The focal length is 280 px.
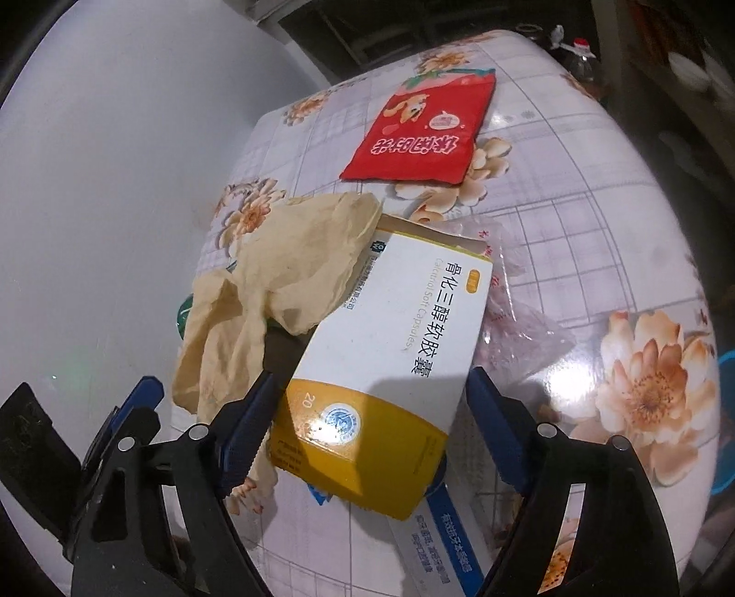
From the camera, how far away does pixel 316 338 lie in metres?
0.123

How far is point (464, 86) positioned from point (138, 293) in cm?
51.4

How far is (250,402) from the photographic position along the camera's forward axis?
3.48 inches

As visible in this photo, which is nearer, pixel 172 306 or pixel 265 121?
pixel 172 306

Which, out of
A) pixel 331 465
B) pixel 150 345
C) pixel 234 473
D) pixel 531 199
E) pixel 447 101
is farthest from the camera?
pixel 150 345

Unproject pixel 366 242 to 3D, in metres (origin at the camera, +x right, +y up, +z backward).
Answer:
(-0.005, 0.031, -0.144)

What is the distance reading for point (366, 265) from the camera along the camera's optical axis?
0.462 ft

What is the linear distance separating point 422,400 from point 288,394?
0.183 ft

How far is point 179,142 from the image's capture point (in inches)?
14.48

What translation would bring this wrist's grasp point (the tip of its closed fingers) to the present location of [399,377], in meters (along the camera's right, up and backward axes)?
(0.009, 0.006, 0.017)

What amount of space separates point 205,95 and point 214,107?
41mm

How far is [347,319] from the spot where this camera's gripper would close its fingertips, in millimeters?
33

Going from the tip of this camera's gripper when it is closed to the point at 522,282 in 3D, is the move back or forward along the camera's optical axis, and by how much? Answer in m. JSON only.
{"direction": "forward", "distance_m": 0.038}

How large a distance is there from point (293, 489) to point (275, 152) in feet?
1.550

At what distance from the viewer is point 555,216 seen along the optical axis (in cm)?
16.8

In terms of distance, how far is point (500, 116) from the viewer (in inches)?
8.68

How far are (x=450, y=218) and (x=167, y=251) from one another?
16.50 inches

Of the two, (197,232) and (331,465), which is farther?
(197,232)

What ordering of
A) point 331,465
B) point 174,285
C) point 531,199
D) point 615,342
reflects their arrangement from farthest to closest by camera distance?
point 174,285
point 531,199
point 615,342
point 331,465

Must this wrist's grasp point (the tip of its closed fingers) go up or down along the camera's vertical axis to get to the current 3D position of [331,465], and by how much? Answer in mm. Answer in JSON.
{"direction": "down", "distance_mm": 29}

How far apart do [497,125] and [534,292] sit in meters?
0.178

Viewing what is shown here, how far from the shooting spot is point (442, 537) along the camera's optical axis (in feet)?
0.346

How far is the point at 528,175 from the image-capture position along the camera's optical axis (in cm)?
18.7

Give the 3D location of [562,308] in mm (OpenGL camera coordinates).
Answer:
(115, -3, -149)

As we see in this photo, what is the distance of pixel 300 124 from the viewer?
16.51 inches

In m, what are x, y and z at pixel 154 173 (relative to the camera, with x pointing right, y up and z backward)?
(-0.372, 0.217, -0.329)

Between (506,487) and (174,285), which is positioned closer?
(506,487)
